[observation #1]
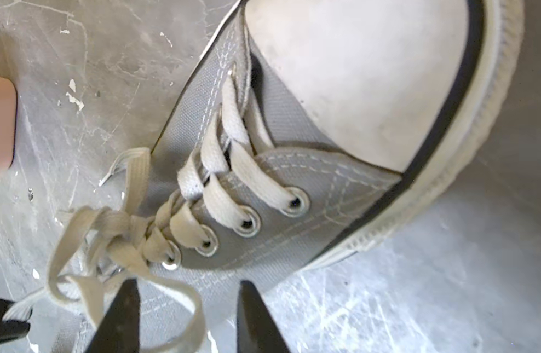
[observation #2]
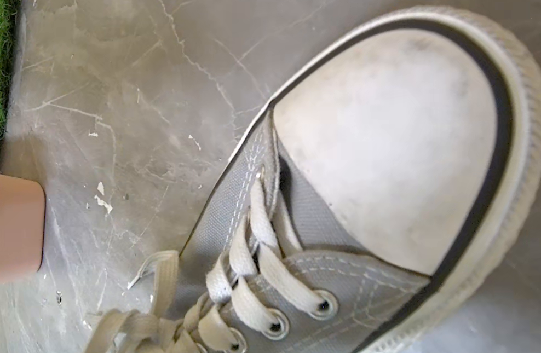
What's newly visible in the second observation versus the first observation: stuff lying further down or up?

up

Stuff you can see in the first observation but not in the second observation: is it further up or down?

down

